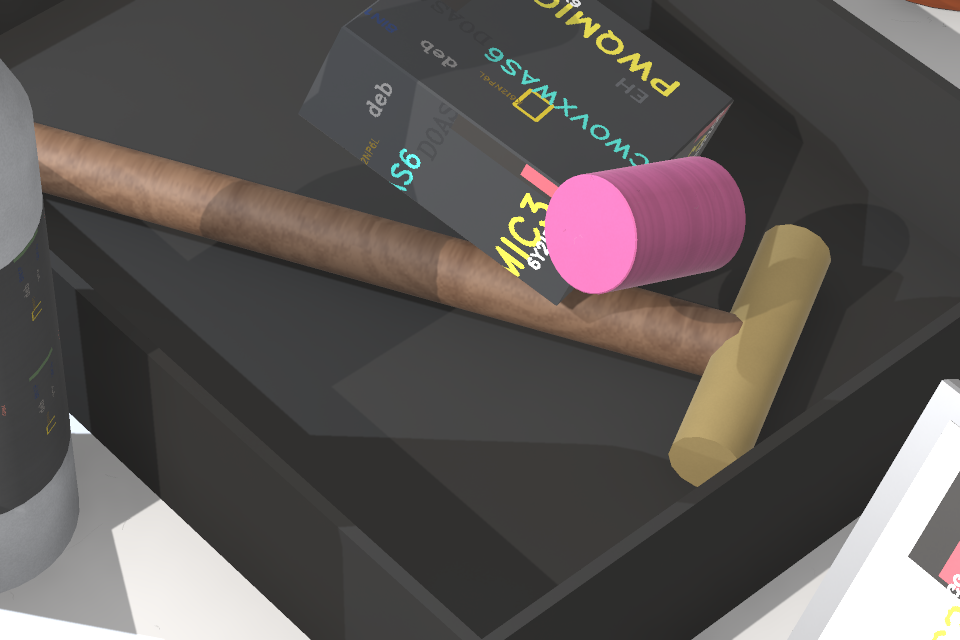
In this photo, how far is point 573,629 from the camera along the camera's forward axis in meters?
1.048

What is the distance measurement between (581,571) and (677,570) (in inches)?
1.97

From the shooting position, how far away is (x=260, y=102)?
4.220 feet

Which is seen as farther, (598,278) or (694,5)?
(694,5)

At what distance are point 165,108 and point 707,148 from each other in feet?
0.692

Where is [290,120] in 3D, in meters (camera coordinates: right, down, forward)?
(-0.073, -0.077, 1.280)

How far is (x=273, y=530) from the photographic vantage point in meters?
1.090

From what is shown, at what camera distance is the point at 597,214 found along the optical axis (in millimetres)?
1107

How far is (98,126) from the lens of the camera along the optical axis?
127.6 cm

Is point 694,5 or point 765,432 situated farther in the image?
point 694,5

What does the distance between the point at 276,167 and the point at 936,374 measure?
0.280 meters

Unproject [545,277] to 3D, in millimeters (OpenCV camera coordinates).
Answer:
(23, -15, 1172)

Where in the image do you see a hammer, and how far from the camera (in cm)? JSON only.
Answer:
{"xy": [479, 284], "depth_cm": 119.2}

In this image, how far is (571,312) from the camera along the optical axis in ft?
3.886

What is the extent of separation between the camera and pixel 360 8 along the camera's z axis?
1324 millimetres

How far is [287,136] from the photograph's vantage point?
4.178ft

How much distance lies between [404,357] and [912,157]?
204 millimetres
